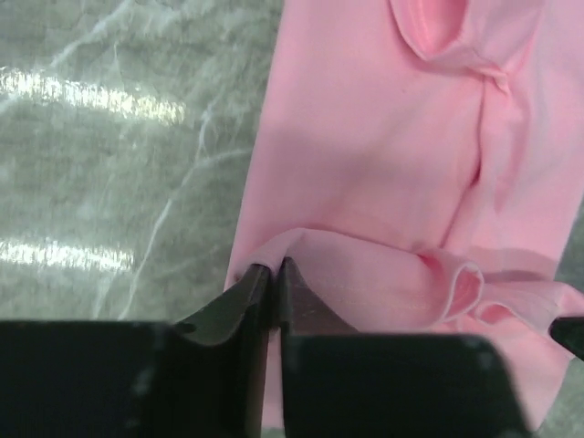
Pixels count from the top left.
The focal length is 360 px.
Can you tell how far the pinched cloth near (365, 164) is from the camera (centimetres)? 19 centimetres.
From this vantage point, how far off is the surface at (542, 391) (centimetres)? 22 centimetres.
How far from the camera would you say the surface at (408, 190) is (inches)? 8 inches.
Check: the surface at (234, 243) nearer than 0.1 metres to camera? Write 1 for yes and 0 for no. 0
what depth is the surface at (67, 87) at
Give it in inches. 6 inches.
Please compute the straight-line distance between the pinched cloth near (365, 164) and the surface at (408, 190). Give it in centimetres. 3 centimetres.
